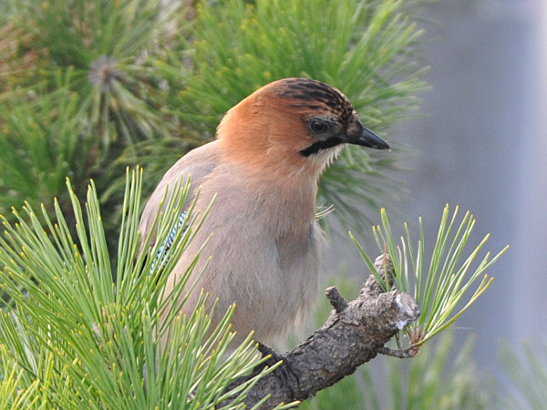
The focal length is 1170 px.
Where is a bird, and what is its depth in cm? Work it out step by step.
Position in the image: (261, 205)
Edge pixels: (217, 323), (301, 79)
Size in the image = √((301 − 217)² + (323 − 79)²) = 258 px
Real size ≈ 10.8 cm
Depth = focal length × real size / size in the image = 1170 × 10.8 / 258 = 49.0 cm
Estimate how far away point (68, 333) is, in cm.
32.6
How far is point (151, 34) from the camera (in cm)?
52.0
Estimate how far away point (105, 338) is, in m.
0.328
